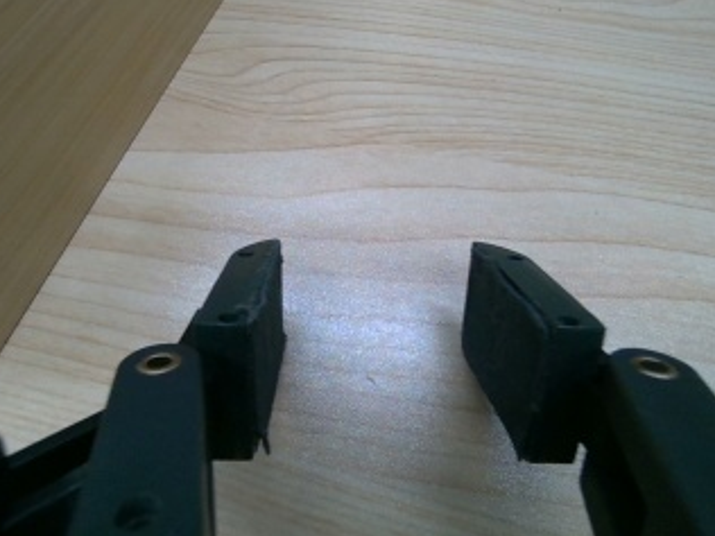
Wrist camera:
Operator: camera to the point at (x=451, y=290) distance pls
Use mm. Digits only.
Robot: 117
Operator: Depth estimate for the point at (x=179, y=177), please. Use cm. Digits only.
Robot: 13.0
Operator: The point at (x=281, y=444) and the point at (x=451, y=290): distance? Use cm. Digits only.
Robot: 5.1
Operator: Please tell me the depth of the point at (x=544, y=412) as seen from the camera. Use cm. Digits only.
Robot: 7.1
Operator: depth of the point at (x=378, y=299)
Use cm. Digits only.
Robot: 11.5
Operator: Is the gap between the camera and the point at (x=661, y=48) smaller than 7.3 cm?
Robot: no
